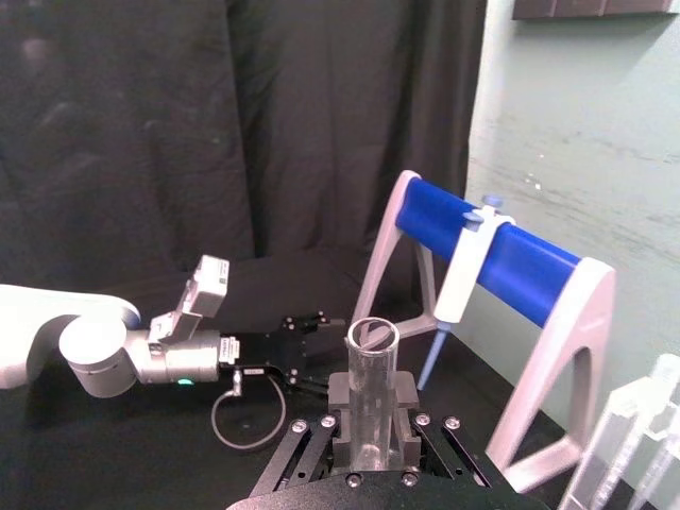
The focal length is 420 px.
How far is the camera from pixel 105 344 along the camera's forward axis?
1.350 ft

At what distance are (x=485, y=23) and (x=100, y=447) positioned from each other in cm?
95.6

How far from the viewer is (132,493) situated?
43.9 cm

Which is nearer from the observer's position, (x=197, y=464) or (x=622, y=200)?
(x=197, y=464)

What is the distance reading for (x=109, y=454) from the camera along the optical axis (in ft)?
1.572

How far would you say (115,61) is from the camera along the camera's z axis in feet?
2.126

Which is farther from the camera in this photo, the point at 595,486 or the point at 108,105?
the point at 108,105

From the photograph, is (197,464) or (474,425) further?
(474,425)

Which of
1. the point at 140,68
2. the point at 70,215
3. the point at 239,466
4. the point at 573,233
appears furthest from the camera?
the point at 573,233

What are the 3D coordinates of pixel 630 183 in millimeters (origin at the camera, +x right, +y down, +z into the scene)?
(473, -118, 672)

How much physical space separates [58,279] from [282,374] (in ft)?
1.825

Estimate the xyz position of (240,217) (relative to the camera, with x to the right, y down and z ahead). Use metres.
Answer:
(-0.199, -0.078, 0.846)

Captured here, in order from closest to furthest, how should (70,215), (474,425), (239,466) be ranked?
(239,466) → (474,425) → (70,215)

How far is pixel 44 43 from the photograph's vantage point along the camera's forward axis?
60.7 cm

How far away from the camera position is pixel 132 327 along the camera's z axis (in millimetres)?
460

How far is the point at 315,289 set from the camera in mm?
803

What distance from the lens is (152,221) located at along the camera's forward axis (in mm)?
778

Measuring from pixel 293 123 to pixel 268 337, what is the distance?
480 millimetres

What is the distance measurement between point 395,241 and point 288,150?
1.174ft

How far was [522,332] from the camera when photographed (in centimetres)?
94.2

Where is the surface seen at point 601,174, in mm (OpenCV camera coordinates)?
(449, -139, 710)

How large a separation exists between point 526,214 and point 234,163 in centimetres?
59.9

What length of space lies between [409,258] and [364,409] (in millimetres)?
935
